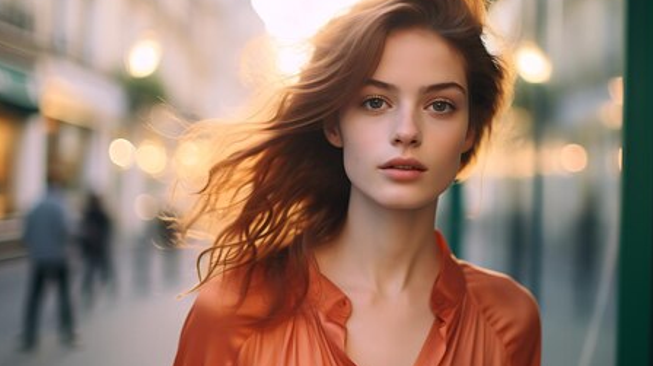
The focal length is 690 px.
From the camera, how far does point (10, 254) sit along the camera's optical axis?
12.0 m

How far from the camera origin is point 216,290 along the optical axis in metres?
1.23

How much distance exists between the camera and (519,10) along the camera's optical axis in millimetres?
3523

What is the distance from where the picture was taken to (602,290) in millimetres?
2452

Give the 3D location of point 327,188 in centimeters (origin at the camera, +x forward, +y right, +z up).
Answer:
(138, 0, -1)

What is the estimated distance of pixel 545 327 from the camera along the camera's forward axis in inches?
118

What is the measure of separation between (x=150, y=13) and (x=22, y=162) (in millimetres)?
8891

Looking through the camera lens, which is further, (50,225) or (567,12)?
(50,225)

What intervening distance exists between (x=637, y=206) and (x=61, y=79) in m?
15.3

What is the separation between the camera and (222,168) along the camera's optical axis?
134 centimetres

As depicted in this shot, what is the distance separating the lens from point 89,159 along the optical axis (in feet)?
59.1

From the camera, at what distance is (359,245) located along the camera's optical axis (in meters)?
1.27

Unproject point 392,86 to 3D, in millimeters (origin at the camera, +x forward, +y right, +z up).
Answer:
(1137, 109, 157)

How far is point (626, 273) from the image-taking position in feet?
5.27

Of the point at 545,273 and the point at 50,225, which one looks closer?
the point at 545,273

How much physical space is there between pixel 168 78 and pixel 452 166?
2427cm

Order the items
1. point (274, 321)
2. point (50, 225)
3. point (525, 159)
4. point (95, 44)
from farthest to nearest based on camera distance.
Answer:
point (95, 44), point (50, 225), point (525, 159), point (274, 321)

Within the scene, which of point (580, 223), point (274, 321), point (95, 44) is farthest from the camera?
point (95, 44)

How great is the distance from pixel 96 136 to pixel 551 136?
16463 millimetres

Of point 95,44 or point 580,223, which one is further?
point 95,44

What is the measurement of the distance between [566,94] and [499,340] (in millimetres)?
2097

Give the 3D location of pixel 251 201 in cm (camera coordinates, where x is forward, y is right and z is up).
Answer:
(135, -14, -4)

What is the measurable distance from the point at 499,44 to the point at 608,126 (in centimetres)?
137
